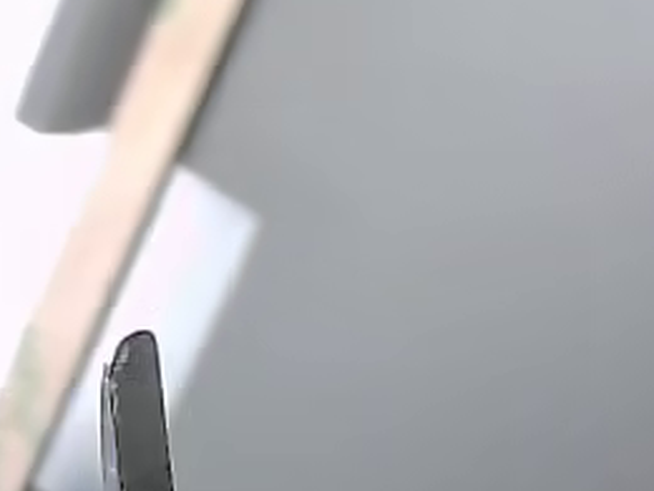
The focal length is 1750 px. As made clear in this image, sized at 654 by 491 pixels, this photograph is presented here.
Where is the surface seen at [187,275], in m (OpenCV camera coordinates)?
(-0.022, 0.005, 0.276)

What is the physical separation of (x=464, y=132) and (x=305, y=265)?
0.112 ft

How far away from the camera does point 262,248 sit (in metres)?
0.270

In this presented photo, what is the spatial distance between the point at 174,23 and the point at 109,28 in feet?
0.036

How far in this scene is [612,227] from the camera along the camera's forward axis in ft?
0.805

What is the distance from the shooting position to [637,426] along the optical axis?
252mm

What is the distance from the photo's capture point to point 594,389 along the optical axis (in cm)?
25.3

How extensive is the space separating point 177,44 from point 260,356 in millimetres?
51

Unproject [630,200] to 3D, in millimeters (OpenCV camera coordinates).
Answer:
(43, -6, 243)

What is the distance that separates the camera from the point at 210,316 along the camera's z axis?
0.908 feet

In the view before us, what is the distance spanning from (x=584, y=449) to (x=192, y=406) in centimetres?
6.6

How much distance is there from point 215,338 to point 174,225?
0.019 meters

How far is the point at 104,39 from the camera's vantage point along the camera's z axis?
0.255 m

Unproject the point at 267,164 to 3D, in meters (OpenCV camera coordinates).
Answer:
(-0.009, -0.012, 0.265)

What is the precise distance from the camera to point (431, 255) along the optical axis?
0.847 ft

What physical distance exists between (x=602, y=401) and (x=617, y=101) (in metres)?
0.045

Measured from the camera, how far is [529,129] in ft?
0.808

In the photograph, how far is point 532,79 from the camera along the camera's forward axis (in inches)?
9.60
